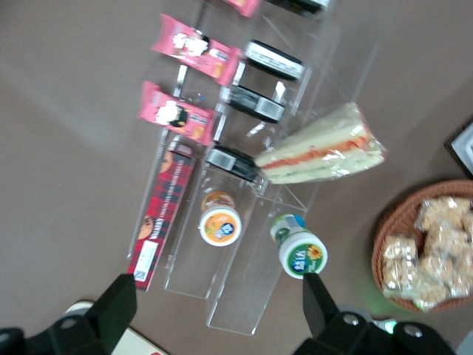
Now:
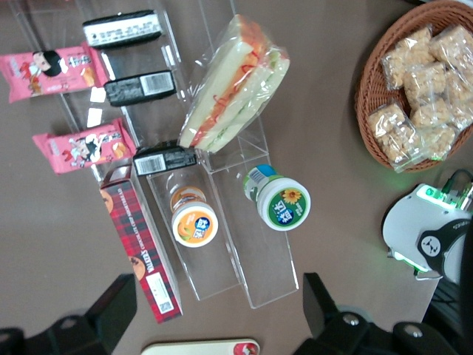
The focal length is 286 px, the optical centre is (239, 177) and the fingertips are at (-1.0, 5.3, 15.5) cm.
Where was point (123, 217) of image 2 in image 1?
[166, 183]
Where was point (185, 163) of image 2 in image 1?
[246, 176]
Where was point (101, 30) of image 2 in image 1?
[260, 51]
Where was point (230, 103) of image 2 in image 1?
[318, 158]
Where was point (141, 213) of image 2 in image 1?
[181, 189]
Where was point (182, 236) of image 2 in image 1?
[206, 227]
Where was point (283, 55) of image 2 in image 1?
[382, 153]
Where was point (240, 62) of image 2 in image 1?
[350, 137]
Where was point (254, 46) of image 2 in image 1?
[367, 135]
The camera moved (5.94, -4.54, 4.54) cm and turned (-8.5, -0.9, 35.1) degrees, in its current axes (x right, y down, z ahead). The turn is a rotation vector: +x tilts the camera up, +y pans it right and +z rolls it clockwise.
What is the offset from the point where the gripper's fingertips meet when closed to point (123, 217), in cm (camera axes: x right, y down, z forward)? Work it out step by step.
Same point in image 1: (166, 183)
Lens distortion: small
Without the rotation = (166, 183) rotated by (8.5, 0.9, -35.1) degrees = (175, 183)
Parallax in x = 175 - 123 = 52 px
Pixels from centre = 175 - 239 = -64 px
Depth = (focal length * move right - pixels from centre * move ahead) / parallax = (286 * 5.94 - (-64) * 4.54) / 52 = (1698.84 - (-290.56)) / 52 = 1989.4 / 52 = 38.3 cm
Right of the camera ~ -15.7 cm
Down from the camera ~ 5.4 cm
Offset = (right, down, depth) - fingertips = (-15.7, 5.4, 38.3) - (-1.0, 5.3, 15.5) = (-14.7, 0.1, 22.8) cm
Between the fingers? no
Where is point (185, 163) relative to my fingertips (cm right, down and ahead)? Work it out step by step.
Same point in image 1: (246, 176)
Lens distortion: small
Without the rotation = (246, 176) rotated by (8.5, 0.9, -35.1) degrees = (236, 131)
Parallax in x = 236 - 185 = 51 px
Pixels from centre = 236 - 239 = -3 px
Depth = (focal length * move right - pixels from centre * move ahead) / parallax = (286 * 5.94 - (-3) * 4.54) / 51 = (1698.84 - (-13.62)) / 51 = 1712.46 / 51 = 33.6 cm
Right of the camera = (x - centre x) * depth / focal length = (185 - 239) * 33.6 / 286 = -6.3 cm
Down from the camera = (y - centre y) * depth / focal length = (163 - 177) * 33.6 / 286 = -1.6 cm
Offset = (right, down, depth) - fingertips = (-6.3, -1.6, 33.6) - (-1.0, 5.3, 15.5) = (-5.3, -6.9, 18.1) cm
Between the fingers? no
